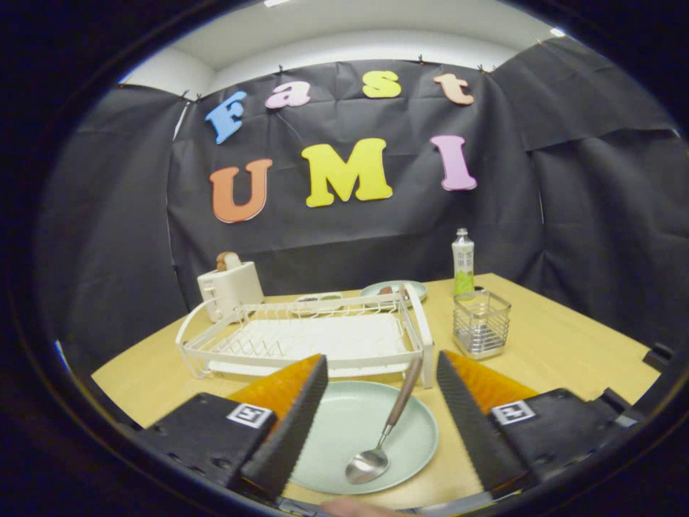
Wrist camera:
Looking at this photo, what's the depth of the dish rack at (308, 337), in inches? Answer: 17.3 in
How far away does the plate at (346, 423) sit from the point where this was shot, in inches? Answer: 7.6 in
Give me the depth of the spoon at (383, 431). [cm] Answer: 16.2 cm
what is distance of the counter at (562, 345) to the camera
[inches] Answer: 8.6 in
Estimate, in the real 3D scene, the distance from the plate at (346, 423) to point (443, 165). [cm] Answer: 97.8 cm
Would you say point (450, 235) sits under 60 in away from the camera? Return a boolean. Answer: True
